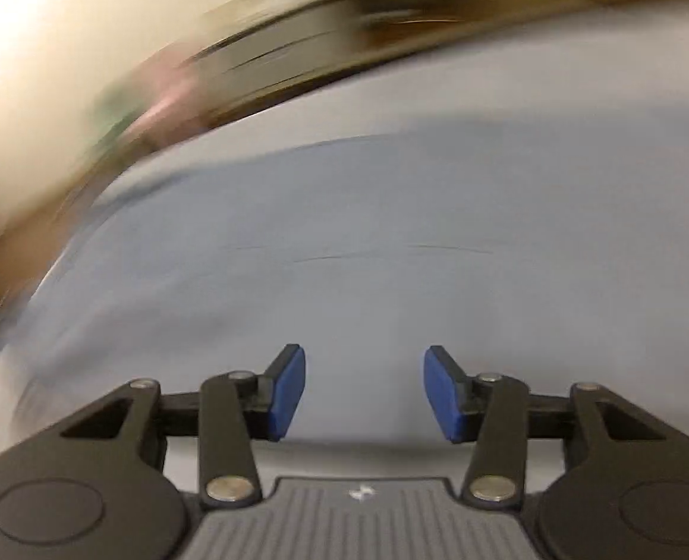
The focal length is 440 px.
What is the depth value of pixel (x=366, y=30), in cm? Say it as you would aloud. one hundred forty-nine centimetres
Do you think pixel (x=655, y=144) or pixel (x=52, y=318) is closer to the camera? pixel (x=655, y=144)
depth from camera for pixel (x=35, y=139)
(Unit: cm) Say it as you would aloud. two hundred fifty-five centimetres
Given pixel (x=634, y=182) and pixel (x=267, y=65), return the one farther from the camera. pixel (x=267, y=65)
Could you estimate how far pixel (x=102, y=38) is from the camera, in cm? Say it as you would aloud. one hundred ninety centimetres
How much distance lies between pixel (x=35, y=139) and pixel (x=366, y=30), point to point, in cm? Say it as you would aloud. two hundred fifty-nine centimetres
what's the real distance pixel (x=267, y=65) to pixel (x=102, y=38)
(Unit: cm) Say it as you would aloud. one hundred nineteen centimetres
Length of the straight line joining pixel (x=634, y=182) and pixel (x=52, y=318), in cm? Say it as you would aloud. sixty-one centimetres
